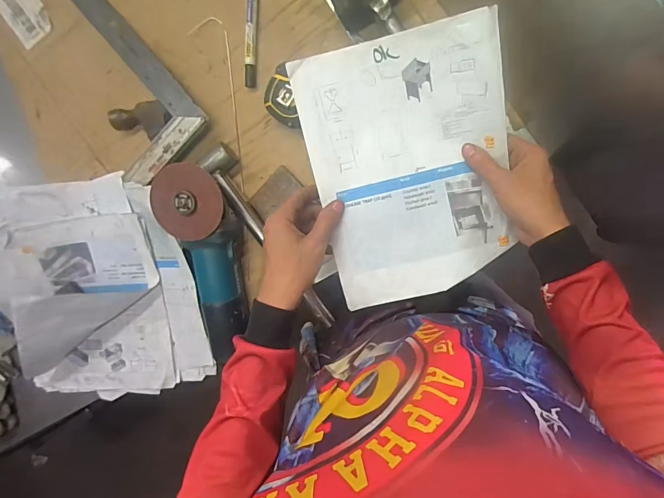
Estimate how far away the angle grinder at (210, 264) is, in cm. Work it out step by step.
Endpoints: (172, 164), (243, 331)
Actual size ~ 26.0 cm
Size in pixels = sqrt((243 - 172)**2 + (331 - 164)**2) = 181 px
Focal length ~ 380 px
Depth = focal length * actual size / size in pixels = 380 * 26.0 / 181 = 54.6 cm
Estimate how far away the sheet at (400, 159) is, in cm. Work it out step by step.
Endpoints: (389, 34), (452, 287)
Actual size ~ 28.1 cm
Size in pixels = sqrt((452 - 389)**2 + (287 - 34)**2) = 261 px
Depth = focal length * actual size / size in pixels = 380 * 28.1 / 261 = 40.9 cm
